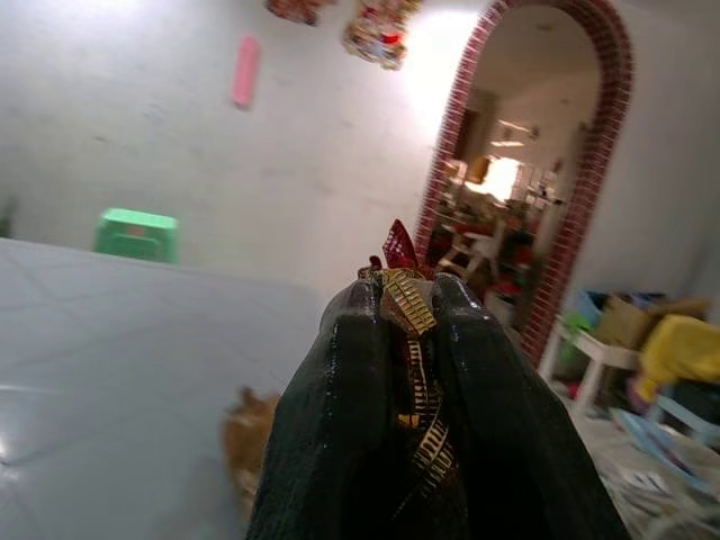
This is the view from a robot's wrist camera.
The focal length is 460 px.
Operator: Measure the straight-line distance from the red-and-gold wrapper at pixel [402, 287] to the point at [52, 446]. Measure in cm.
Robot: It's about 34.4 centimetres.
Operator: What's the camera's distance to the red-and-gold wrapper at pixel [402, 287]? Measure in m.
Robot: Estimated at 0.082 metres.
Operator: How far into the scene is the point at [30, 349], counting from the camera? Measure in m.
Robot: Estimated at 0.436 metres.
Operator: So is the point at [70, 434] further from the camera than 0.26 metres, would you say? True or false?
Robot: True
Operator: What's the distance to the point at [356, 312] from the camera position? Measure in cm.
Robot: It's 7.2 centimetres away.
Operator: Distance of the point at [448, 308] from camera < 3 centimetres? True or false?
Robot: False
